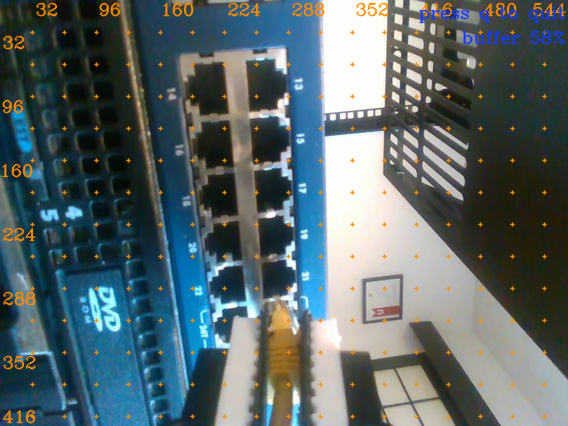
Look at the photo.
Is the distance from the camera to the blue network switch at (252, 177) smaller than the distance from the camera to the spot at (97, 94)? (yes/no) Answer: No
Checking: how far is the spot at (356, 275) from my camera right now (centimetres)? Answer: Approx. 315.2 cm
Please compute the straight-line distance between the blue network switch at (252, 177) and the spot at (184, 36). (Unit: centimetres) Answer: Approx. 3.9 cm
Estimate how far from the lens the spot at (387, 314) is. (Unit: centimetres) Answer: Approx. 333.0 cm
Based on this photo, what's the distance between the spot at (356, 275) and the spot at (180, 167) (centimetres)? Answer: Approx. 306.9 cm
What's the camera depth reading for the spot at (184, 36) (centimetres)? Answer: Approx. 12.3 cm
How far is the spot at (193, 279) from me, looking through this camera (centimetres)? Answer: Approx. 15.0 cm
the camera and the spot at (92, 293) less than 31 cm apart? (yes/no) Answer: Yes
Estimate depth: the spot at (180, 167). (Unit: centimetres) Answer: Approx. 13.6 cm
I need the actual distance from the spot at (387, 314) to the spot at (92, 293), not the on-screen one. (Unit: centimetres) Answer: Approx. 331.8 cm
